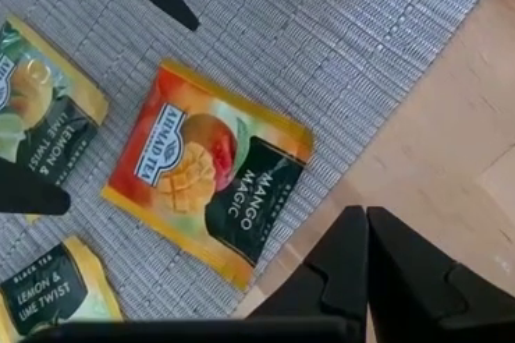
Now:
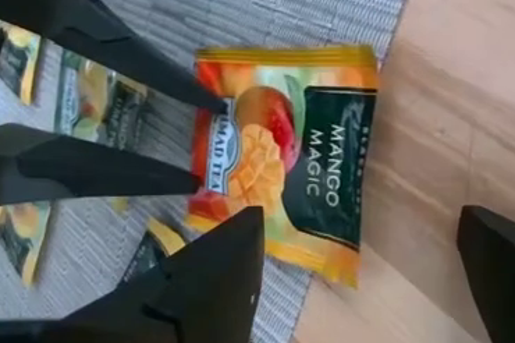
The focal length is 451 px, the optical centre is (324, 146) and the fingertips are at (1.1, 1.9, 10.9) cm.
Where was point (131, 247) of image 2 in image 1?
[31, 251]
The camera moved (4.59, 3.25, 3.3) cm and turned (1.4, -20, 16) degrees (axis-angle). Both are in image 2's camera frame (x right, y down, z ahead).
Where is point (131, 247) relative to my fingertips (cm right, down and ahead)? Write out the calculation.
Match in image 1: (31, 251)
Lens distortion: small
With the camera's turn undone = (31, 251) rotated by (-1.4, 20, -16) degrees = (252, 295)
Shift in x = 252 − 131 = 121 px
Pixels from centre = 252 − 324 = -72 px
Depth = (focal length × move right − pixels from centre × move ahead) ÷ shift = (451 × 4.59 − (-72) × 3.3) ÷ 121 = (2070.09 − (-237.6)) ÷ 121 = 2307.69 ÷ 121 = 19.1 cm
Right of the camera = (x − centre x) × depth ÷ focal length = (131 − 324) × 19.1 ÷ 451 = -8.2 cm
Down from the camera = (y − centre y) × depth ÷ focal length = (247 − 146) × 19.1 ÷ 451 = 4.3 cm
Offset = (right, down, depth) − fingertips = (-8.2, 4.3, 19.1) − (1.1, 1.9, 10.9) = (-9.3, 2.4, 8.2) cm
Is that point where the fingertips would close? no
